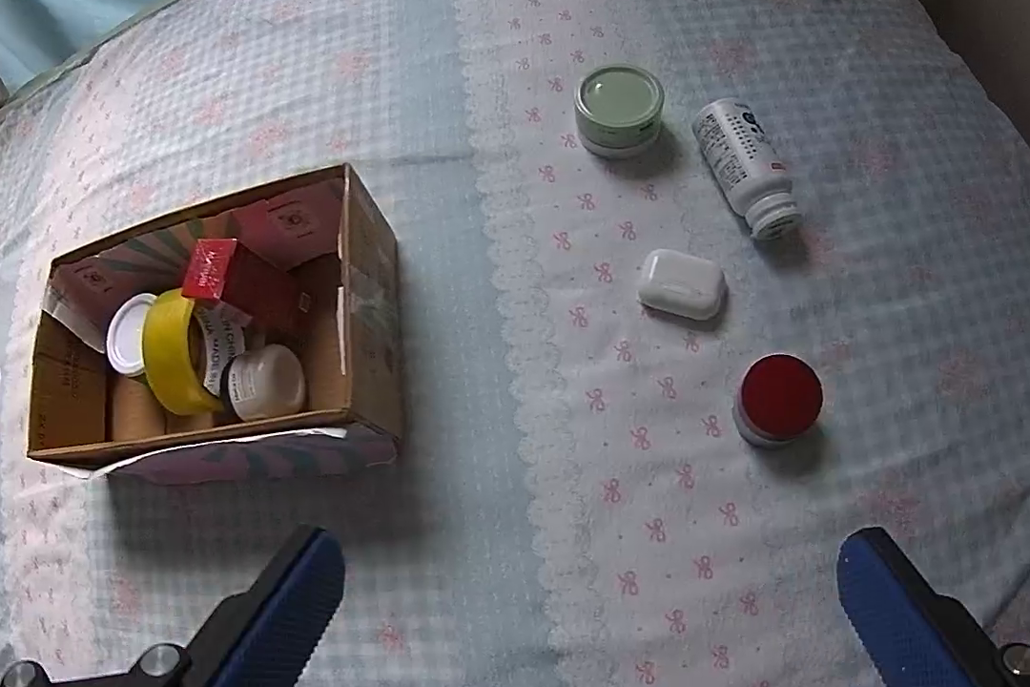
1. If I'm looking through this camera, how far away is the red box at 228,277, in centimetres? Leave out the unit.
31.4
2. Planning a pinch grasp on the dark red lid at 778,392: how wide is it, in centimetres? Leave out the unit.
5.2
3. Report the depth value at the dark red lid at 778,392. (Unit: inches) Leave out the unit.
13.5
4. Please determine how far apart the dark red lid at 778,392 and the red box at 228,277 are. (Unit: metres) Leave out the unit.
0.351
